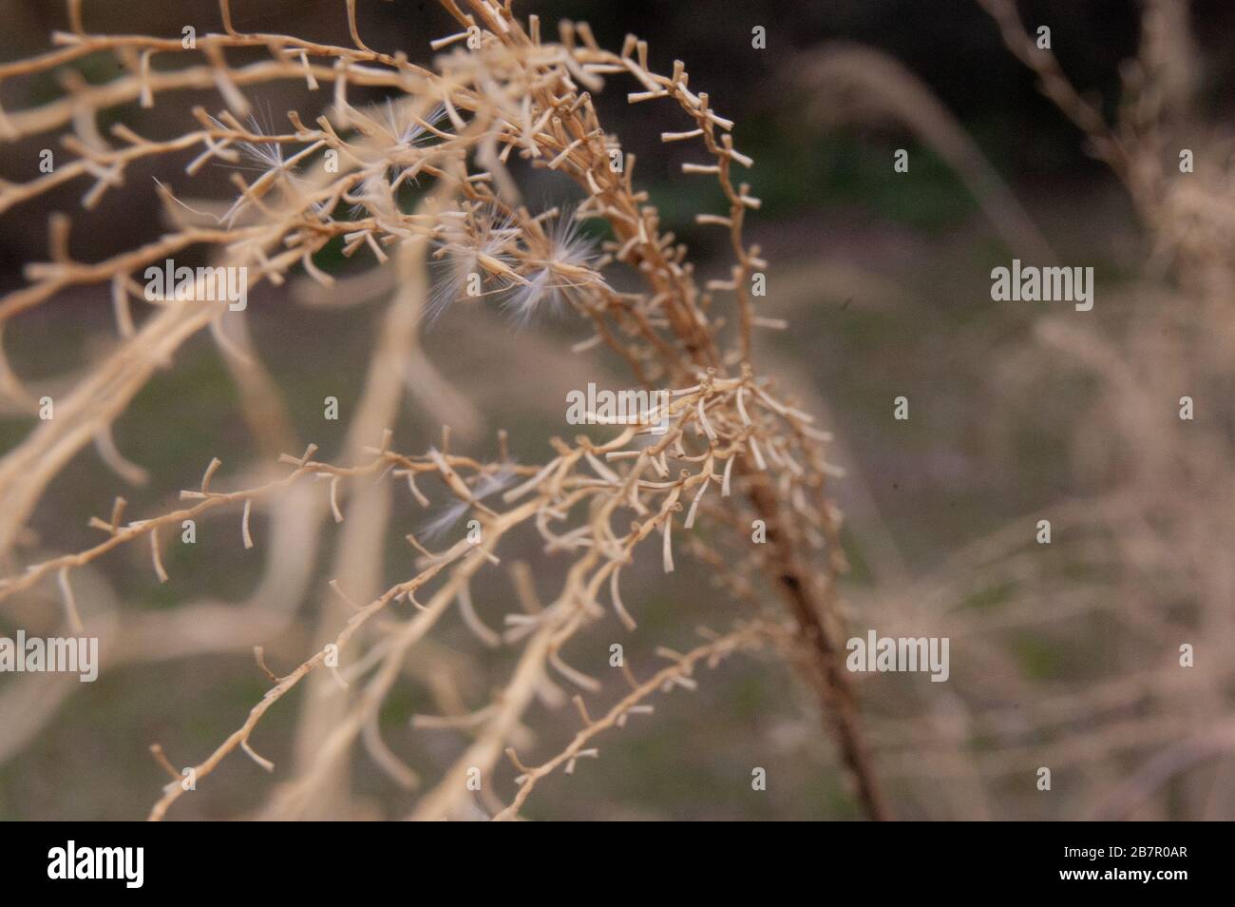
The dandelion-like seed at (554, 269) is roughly 0.010 metres across.
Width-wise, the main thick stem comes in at 0.004 metres.
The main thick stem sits 0.157 metres from the camera.
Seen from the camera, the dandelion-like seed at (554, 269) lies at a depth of 0.121 metres.
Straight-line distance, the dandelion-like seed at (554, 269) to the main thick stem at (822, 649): 0.060 metres.
